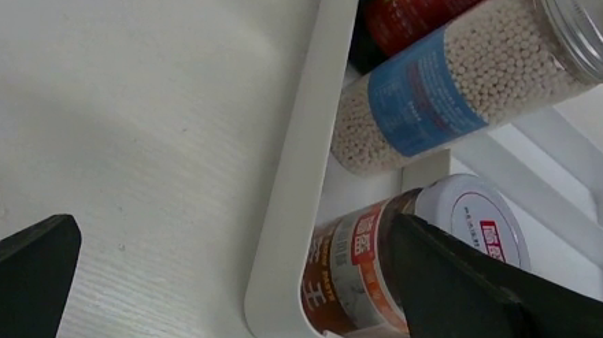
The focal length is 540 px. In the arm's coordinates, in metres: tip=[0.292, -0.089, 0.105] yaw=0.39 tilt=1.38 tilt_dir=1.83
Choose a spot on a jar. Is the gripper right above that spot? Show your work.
Jar: pixel (550, 37)
Where the gripper would land: (104, 290)
Gap right in the picture: about 0.121 m
Gap up in the picture: about 0.092 m
Picture right, in the arm's axes = (cos(yaw), sin(yaw)) = (cos(0.39), sin(0.39)) = (0.925, 0.380)
Picture up, in the arm's axes = (-sin(yaw), cos(yaw)) = (-0.380, 0.925)
Move = gap right * picture right + gap up * picture up = 0.121 * (0.925, 0.380) + 0.092 * (-0.380, 0.925) = (0.077, 0.131) m
Target = tip + move = (0.292, -0.089) + (0.077, 0.131) = (0.369, 0.042) m
Distance to move = sqrt(0.077^2 + 0.131^2) = 0.152 m
Lined up (within 0.02 m)? 0.152 >= 0.02, so no
